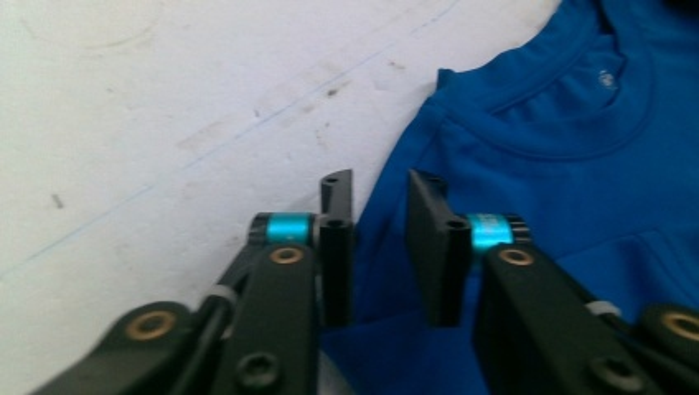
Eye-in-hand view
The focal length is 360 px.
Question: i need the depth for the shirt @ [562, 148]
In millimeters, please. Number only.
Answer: 136

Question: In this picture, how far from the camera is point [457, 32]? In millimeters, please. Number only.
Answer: 165

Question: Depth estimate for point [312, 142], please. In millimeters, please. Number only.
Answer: 127

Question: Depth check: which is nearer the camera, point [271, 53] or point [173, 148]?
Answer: point [173, 148]

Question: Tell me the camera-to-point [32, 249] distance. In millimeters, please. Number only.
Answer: 98

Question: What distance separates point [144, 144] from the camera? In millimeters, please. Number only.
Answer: 118

